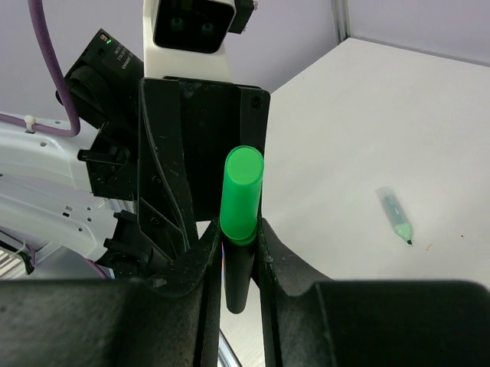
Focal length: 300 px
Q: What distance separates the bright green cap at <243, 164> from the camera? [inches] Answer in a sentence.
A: Looking through the camera, the bright green cap at <243, 164> is about 4.4 in away.
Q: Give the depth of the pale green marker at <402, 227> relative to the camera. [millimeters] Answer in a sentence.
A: The depth of the pale green marker at <402, 227> is 435 mm.
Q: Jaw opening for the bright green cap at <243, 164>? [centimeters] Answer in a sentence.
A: The width of the bright green cap at <243, 164> is 1.5 cm.
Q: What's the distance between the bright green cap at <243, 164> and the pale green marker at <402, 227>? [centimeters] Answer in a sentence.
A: The vector from the bright green cap at <243, 164> to the pale green marker at <402, 227> has a length of 40.4 cm.
